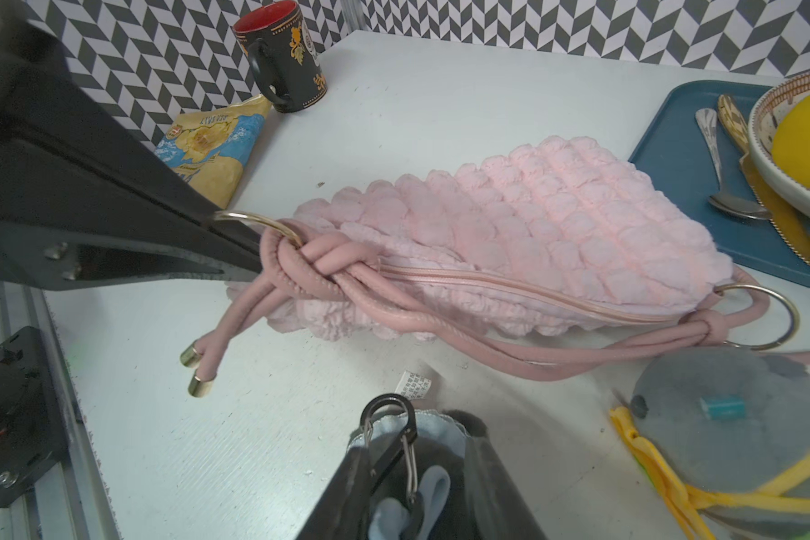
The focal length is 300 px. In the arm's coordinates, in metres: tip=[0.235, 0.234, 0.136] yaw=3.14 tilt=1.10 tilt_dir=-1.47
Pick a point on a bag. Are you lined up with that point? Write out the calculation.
Bag: pixel (548, 243)
Going straight down, the gripper lands at: (433, 483)
Error right in the image ≈ 0.083 m
Error up in the image ≈ 0.109 m
Image right, in the arm's axes = (cos(yaw), sin(yaw)) = (cos(3.14), sin(3.14)) = (-1.000, 0.002)
Image up, in the arm's axes = (-sin(yaw), cos(yaw)) = (-0.002, -1.000)
Move = error right × image right + error up × image up = 0.083 × (-1.000, 0.002) + 0.109 × (-0.002, -1.000) = (-0.083, -0.109) m
Target = tip + move = (0.235, 0.234) + (-0.083, -0.109) = (0.152, 0.125) m
Length of the move = √((-0.083)² + (-0.109)²) = 0.137 m
Lined up (within 0.02 m)? 0.137 ≥ 0.02, so no
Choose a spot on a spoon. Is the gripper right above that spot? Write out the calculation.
Spoon: pixel (729, 203)
Going straight down, the gripper lands at: (433, 483)
Error right in the image ≈ 0.250 m
Error up in the image ≈ 0.173 m
Image right, in the arm's axes = (cos(yaw), sin(yaw)) = (cos(3.14), sin(3.14)) = (-1.000, 0.002)
Image up, in the arm's axes = (-sin(yaw), cos(yaw)) = (-0.002, -1.000)
Move = error right × image right + error up × image up = 0.250 × (-1.000, 0.002) + 0.173 × (-0.002, -1.000) = (-0.250, -0.172) m
Target = tip + move = (0.235, 0.234) + (-0.250, -0.172) = (-0.015, 0.062) m
Length of the move = √((-0.250)² + (-0.172)²) = 0.303 m
Lined up (within 0.02 m)? 0.303 ≥ 0.02, so no
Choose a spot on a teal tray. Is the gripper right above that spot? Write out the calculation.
Teal tray: pixel (672, 154)
Going straight down, the gripper lands at: (433, 483)
Error right in the image ≈ 0.248 m
Error up in the image ≈ 0.246 m
Image right, in the arm's axes = (cos(yaw), sin(yaw)) = (cos(3.14), sin(3.14)) = (-1.000, 0.002)
Image up, in the arm's axes = (-sin(yaw), cos(yaw)) = (-0.002, -1.000)
Move = error right × image right + error up × image up = 0.248 × (-1.000, 0.002) + 0.246 × (-0.002, -1.000) = (-0.248, -0.246) m
Target = tip + move = (0.235, 0.234) + (-0.248, -0.246) = (-0.013, -0.012) m
Length of the move = √((-0.248)² + (-0.246)²) = 0.349 m
Lined up (within 0.02 m)? 0.349 ≥ 0.02, so no
